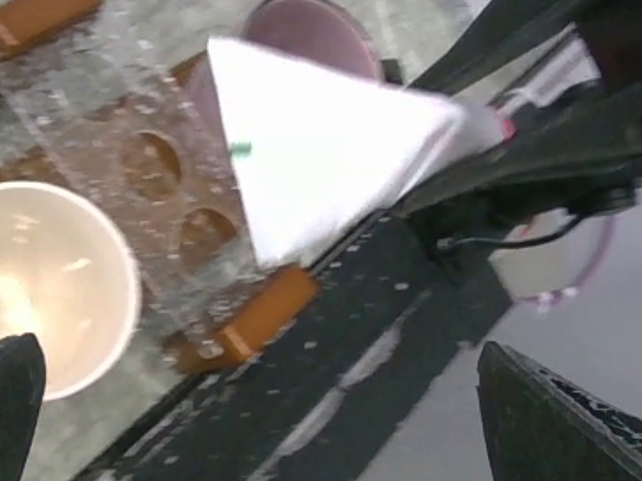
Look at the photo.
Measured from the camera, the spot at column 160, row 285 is 34.9 cm away.
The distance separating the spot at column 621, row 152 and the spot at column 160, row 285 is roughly 21.7 cm.
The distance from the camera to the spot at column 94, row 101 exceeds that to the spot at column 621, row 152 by 15.0 cm.
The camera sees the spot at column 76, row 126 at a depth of 34.2 cm.
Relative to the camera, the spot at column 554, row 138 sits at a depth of 20.8 cm.
